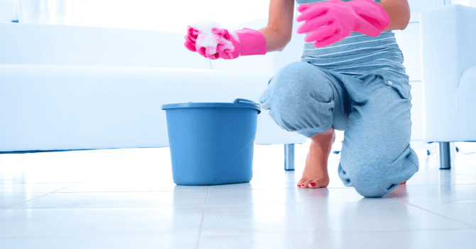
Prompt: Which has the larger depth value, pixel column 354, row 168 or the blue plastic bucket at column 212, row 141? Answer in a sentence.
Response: When pixel column 354, row 168 and the blue plastic bucket at column 212, row 141 are compared by camera distance, the farther is the blue plastic bucket at column 212, row 141.

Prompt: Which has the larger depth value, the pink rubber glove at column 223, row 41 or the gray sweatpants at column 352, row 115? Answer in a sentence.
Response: When the pink rubber glove at column 223, row 41 and the gray sweatpants at column 352, row 115 are compared by camera distance, the farther is the gray sweatpants.

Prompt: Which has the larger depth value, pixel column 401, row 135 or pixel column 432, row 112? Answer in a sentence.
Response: When pixel column 401, row 135 and pixel column 432, row 112 are compared by camera distance, the farther is pixel column 432, row 112.

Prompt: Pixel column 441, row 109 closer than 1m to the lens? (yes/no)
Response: No

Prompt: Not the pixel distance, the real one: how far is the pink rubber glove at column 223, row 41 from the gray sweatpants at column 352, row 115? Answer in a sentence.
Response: A string stretched from the pink rubber glove at column 223, row 41 to the gray sweatpants at column 352, row 115 would measure 0.51m.

